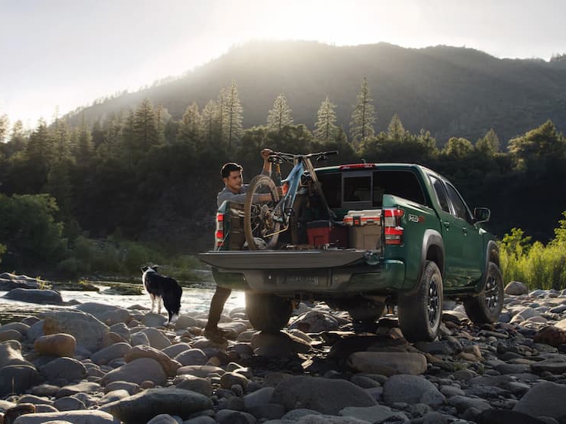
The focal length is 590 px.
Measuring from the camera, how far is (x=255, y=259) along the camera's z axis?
5805mm

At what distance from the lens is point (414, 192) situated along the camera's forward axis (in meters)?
7.09

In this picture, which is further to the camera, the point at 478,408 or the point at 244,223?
the point at 244,223

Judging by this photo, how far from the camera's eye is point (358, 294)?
625 cm

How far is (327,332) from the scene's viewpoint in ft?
26.9

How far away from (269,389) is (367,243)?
8.06ft

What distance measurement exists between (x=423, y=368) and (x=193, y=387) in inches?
90.1

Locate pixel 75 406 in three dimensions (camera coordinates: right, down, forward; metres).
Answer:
(-1.70, 1.60, 4.84)

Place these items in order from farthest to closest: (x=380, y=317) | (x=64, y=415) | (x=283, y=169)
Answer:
(x=283, y=169) > (x=380, y=317) > (x=64, y=415)

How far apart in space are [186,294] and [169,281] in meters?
12.8

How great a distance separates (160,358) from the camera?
6.14 metres

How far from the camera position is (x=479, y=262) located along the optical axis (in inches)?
331

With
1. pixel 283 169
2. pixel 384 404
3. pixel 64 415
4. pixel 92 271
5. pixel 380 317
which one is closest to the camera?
pixel 64 415

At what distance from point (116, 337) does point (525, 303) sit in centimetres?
887

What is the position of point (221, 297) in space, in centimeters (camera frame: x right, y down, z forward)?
(-73, 102, 701)

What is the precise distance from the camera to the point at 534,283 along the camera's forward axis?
1624 cm

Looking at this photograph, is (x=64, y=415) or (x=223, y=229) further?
(x=223, y=229)

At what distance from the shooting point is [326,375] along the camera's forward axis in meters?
5.68

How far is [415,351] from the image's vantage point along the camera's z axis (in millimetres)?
6388

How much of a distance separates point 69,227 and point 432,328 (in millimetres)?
62251

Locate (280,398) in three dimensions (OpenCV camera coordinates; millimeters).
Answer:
(-18, 1489, 4703)

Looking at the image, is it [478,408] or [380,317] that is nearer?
[478,408]

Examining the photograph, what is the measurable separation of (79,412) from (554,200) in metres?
76.8
